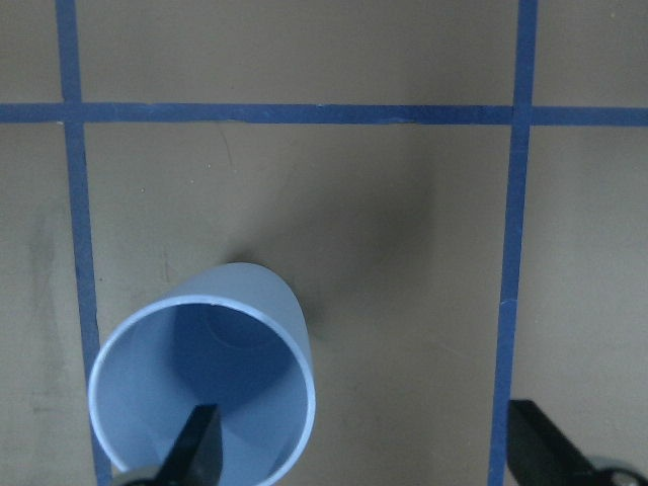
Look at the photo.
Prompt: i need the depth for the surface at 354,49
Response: 240 mm

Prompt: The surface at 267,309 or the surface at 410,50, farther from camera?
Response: The surface at 410,50

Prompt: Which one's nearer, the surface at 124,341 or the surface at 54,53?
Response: The surface at 124,341

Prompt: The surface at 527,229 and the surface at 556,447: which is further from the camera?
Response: The surface at 527,229

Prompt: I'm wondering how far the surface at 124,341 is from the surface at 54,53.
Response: 161 mm

